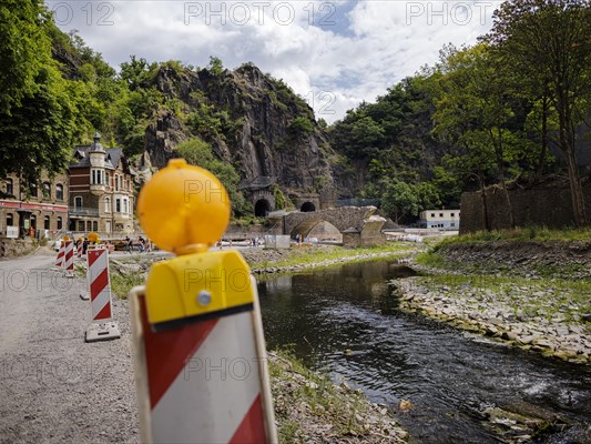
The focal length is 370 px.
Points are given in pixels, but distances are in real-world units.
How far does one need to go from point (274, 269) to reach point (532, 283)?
51.5 ft

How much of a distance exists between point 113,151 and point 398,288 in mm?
41269

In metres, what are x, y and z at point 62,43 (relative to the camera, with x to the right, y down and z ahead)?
(-43.49, -33.23, 68.54)

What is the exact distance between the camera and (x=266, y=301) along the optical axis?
1532 cm

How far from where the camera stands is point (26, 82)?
10.7 meters

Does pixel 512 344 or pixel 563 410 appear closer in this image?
pixel 563 410

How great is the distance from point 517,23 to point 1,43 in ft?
67.7

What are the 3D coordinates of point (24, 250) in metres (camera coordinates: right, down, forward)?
(-15.50, 1.62, 21.01)

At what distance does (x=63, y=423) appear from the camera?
127 inches

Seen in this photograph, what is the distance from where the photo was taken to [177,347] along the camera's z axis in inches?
53.5

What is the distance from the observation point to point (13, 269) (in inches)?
518

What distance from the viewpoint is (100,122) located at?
58.0m

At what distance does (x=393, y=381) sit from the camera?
22.6ft

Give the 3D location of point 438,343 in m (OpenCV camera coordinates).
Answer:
(3.45, 2.93, 8.93)

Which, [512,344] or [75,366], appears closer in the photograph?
[75,366]

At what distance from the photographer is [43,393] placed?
3756 millimetres

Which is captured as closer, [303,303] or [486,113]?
[303,303]

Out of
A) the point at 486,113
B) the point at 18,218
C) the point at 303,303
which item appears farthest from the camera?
the point at 18,218

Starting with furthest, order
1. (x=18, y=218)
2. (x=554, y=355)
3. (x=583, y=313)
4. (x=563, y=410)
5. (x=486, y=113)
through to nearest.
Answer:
(x=18, y=218) > (x=486, y=113) > (x=583, y=313) > (x=554, y=355) > (x=563, y=410)

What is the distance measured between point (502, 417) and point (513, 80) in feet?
68.1

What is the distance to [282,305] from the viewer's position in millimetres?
14340

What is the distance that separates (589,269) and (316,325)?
439 inches

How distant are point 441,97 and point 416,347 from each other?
22.4 m
